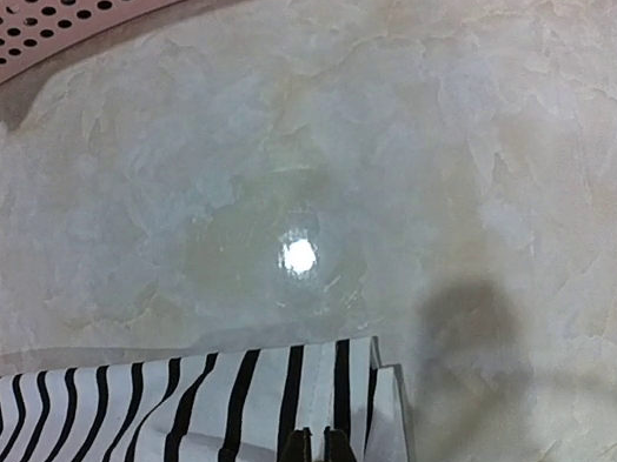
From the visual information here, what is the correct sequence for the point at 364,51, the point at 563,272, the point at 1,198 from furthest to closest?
the point at 1,198 > the point at 364,51 > the point at 563,272

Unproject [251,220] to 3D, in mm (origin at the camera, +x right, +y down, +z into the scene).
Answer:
(-24, -5, 171)

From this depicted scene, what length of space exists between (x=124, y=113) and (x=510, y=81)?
0.194m

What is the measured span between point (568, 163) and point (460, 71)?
0.065m

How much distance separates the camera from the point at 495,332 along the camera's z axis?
0.483ft

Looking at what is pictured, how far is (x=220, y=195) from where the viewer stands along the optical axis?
0.575 ft

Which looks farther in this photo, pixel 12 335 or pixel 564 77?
pixel 12 335

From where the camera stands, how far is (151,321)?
0.171 m

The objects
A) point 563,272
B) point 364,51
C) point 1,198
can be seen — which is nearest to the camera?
point 563,272

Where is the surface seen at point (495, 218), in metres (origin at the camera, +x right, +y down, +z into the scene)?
(0.077, -0.006, 0.155)

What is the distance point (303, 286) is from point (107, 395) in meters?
0.112

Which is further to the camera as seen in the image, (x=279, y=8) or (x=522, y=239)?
(x=279, y=8)

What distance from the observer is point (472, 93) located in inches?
6.47

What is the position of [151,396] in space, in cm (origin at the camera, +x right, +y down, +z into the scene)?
(-7.3, 7.6, 16.4)

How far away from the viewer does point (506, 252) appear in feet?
0.497

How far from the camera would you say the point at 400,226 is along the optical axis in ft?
0.526

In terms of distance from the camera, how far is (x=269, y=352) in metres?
0.159

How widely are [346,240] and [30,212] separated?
0.592 feet

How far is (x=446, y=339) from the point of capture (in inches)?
5.91

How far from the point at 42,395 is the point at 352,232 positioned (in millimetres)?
188

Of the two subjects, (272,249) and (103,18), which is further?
(103,18)

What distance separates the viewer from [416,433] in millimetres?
146

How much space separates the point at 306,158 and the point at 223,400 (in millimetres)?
109
